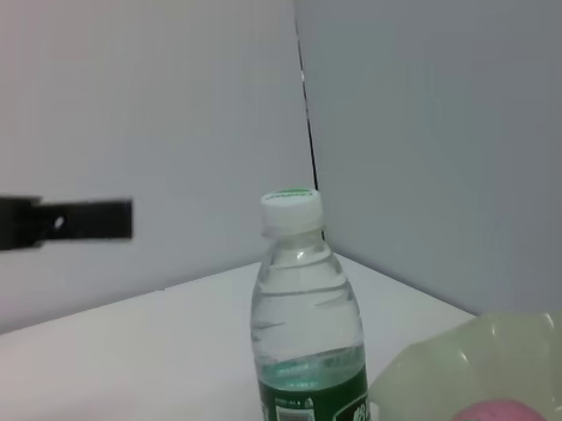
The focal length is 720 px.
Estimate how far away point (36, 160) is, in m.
0.710
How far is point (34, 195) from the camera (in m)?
0.715
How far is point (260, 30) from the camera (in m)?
0.797
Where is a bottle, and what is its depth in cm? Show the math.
Position in the image: (306, 315)
Edge pixels: (253, 343), (361, 331)
Apparent size = √((361 − 253)² + (343 − 331)²) = 109 px
Actual size ≈ 5.7 cm
Depth = focal length × actual size ÷ apparent size = 720 × 5.7 ÷ 109 = 37.7 cm
